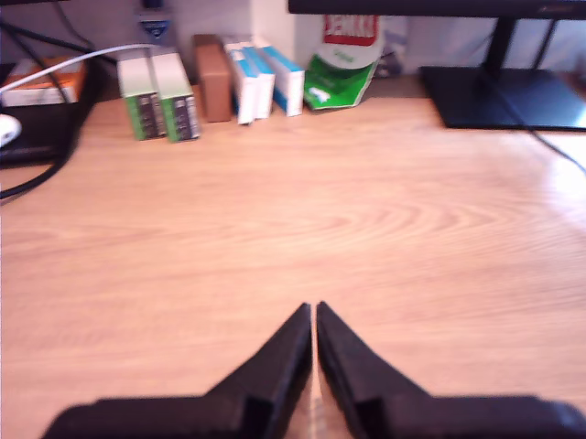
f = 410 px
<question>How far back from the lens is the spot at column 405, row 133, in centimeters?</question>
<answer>In this image, the depth of the spot at column 405, row 133 is roughly 46.9 centimeters.</answer>
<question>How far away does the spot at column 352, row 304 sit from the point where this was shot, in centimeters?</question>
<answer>The spot at column 352, row 304 lies at roughly 27.7 centimeters from the camera.</answer>
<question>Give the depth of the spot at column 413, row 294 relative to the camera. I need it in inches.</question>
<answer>The spot at column 413, row 294 appears at a camera distance of 11.2 inches.</answer>
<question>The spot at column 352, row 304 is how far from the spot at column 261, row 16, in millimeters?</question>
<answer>Taking depth into account, the spot at column 261, row 16 and the spot at column 352, row 304 are 421 millimeters apart.</answer>
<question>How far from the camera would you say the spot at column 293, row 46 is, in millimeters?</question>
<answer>From where the picture was taken, the spot at column 293, row 46 is about 566 millimeters away.</answer>
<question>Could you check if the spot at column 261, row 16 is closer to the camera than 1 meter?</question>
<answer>yes</answer>
